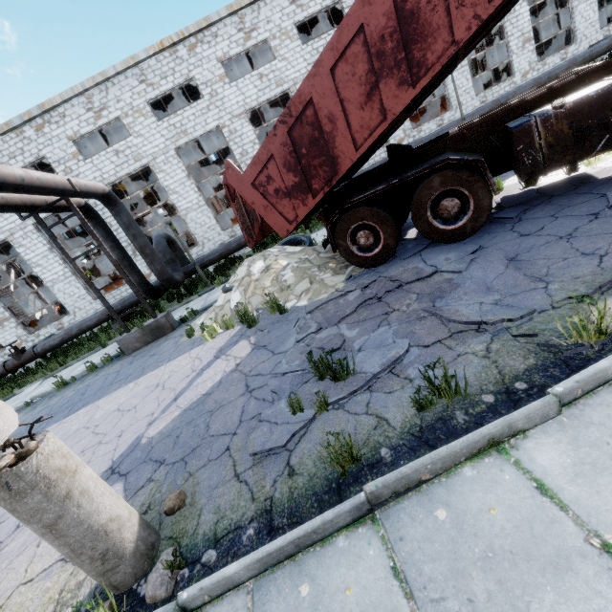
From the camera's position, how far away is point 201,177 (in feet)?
109

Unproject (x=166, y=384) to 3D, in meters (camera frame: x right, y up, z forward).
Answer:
(-2.80, -1.59, 6.15)

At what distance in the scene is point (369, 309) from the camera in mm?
4906

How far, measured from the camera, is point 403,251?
6398 mm

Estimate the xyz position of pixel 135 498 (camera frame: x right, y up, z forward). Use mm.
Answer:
(-1967, -2220, 3525)

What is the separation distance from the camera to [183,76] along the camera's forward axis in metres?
16.4

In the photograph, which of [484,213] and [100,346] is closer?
[484,213]

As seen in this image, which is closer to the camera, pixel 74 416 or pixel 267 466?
pixel 267 466

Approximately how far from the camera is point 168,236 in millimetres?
14961

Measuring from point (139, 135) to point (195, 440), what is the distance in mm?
18660

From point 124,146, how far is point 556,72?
2273 cm

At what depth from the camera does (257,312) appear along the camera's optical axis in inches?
286

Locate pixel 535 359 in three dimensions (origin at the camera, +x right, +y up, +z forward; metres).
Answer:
(1.99, -0.46, 2.65)

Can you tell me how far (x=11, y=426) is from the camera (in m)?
2.23

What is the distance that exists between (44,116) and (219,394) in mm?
19944

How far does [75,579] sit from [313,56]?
22.0m

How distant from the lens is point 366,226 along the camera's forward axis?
20.0 ft

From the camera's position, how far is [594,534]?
5.17ft

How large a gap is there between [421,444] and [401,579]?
0.91 meters

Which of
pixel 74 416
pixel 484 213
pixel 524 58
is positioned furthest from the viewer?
pixel 524 58

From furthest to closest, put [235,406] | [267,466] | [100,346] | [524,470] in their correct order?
[100,346] > [235,406] > [267,466] > [524,470]

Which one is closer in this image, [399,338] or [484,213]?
[399,338]

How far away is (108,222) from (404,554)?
20988mm
